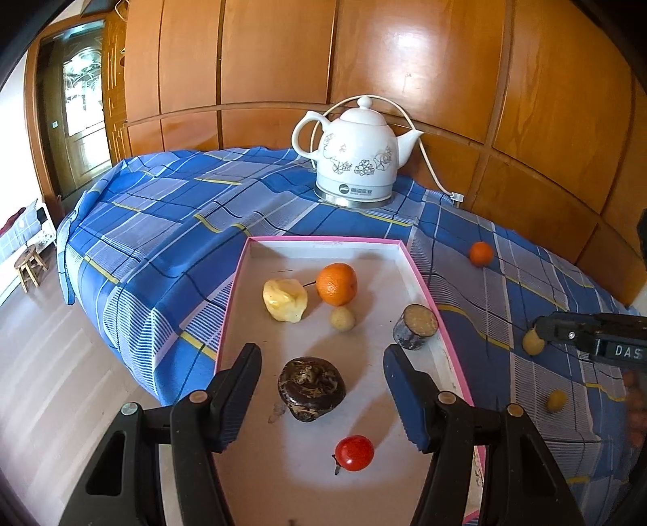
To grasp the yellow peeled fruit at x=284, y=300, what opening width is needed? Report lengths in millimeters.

roughly 40 millimeters

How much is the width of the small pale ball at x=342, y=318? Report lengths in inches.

That'd be about 0.9 inches.

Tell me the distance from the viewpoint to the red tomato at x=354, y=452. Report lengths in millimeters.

Estimated at 130 millimeters.

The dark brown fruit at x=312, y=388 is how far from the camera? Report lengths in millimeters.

About 159 millimeters from the camera.

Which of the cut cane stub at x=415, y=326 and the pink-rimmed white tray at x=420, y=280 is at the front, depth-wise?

Pretty sure it's the cut cane stub.

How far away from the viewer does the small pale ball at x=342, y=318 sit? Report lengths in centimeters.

That's 21.4 centimeters.

